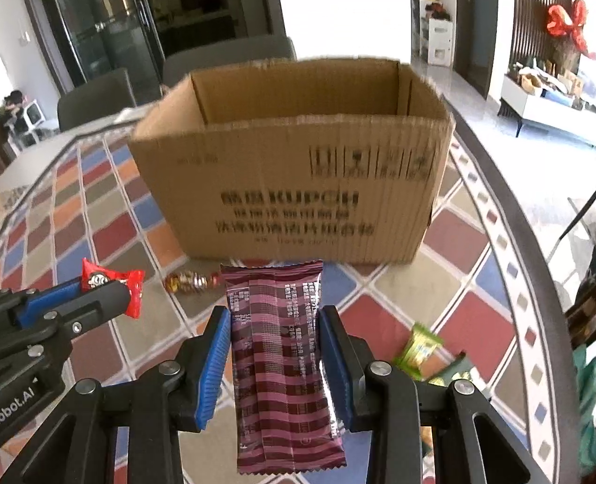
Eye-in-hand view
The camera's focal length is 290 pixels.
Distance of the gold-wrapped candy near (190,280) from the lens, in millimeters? 255 millimeters.
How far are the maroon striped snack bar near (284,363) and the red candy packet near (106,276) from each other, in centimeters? 9.6 centimeters.
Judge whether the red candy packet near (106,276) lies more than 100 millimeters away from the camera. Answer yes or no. Yes.
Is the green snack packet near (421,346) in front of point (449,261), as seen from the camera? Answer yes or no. Yes.
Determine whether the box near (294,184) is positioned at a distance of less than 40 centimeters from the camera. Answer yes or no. Yes.
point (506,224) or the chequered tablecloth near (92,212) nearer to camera Point (506,224).
